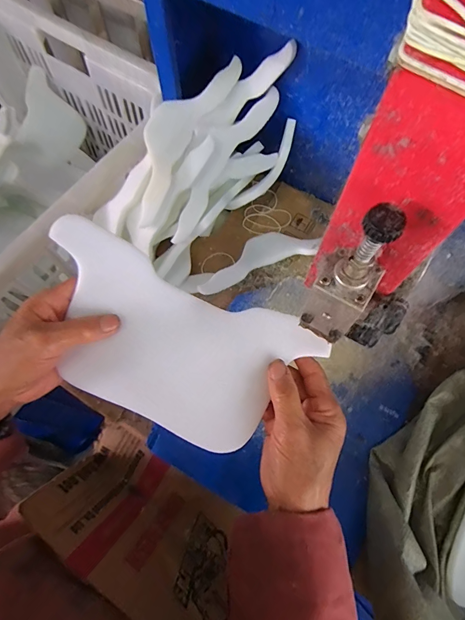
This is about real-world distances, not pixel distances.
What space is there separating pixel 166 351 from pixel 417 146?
0.811ft

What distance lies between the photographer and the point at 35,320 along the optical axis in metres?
0.296

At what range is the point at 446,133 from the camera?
0.139 m

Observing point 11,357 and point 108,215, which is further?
point 108,215

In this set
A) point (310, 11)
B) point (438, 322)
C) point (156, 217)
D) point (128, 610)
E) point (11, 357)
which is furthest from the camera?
point (438, 322)

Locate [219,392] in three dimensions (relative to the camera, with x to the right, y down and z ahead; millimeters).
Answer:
(-12, 74, 316)

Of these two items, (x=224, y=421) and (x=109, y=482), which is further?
(x=109, y=482)

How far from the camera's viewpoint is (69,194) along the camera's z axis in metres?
0.499

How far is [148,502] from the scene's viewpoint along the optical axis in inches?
19.90

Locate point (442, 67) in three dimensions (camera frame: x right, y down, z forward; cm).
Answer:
(7.2, -8.3, 12.1)

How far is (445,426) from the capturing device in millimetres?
443

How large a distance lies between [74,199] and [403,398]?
1.794 ft

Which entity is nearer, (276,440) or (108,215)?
(276,440)

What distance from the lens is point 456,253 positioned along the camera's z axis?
450 mm

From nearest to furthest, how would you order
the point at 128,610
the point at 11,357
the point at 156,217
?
the point at 11,357
the point at 128,610
the point at 156,217

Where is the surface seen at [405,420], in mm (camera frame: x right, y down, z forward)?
(240, 153, 490)

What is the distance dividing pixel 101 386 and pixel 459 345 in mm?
512

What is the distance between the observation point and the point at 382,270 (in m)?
0.222

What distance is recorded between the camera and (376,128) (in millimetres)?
152

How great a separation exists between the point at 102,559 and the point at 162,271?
36.6cm

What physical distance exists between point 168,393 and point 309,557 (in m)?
0.167

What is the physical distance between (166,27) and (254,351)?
0.382 meters

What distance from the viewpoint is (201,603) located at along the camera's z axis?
0.417 metres
